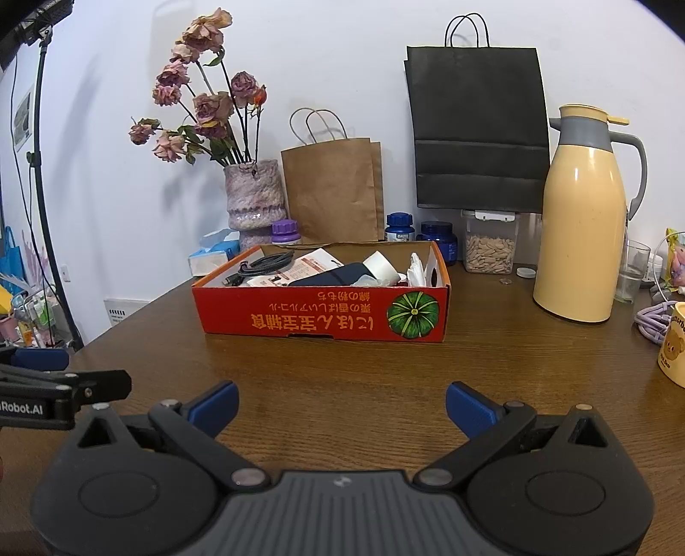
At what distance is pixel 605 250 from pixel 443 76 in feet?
1.346

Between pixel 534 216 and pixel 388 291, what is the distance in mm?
483

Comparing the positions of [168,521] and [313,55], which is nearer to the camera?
[168,521]

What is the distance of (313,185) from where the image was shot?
640 millimetres

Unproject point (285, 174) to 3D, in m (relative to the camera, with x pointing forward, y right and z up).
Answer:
(0.666, -0.131, 0.304)

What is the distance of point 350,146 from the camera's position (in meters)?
0.584

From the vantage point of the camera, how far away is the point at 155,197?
84.2cm

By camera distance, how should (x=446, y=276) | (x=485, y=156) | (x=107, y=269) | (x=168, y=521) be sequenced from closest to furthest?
(x=168, y=521)
(x=446, y=276)
(x=485, y=156)
(x=107, y=269)

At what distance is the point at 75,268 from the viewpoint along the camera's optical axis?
44.12 inches

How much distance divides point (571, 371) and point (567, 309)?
139mm

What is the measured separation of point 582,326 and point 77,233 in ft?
5.624

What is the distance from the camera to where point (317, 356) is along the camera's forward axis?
14.22 inches

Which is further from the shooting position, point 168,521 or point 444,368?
point 444,368

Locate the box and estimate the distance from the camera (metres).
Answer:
[321,317], 0.378 metres

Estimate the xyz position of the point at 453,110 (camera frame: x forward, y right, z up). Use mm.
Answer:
(471, 198, 359)

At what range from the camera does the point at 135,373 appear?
0.341 m

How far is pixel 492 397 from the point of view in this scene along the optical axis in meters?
0.270

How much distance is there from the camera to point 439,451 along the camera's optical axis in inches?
8.73
